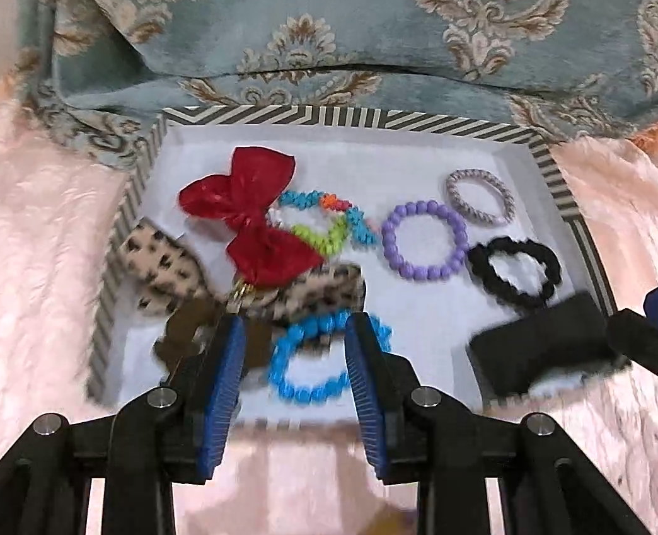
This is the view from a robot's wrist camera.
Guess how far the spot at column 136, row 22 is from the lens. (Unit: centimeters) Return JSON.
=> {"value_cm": 24.1}
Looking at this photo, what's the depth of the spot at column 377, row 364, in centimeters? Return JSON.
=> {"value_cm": 9.6}
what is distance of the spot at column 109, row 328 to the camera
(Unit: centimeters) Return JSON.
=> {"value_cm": 19.0}
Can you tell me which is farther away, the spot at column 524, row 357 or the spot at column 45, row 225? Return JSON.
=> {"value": "spot at column 45, row 225"}
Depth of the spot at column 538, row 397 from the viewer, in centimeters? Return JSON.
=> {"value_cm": 19.1}
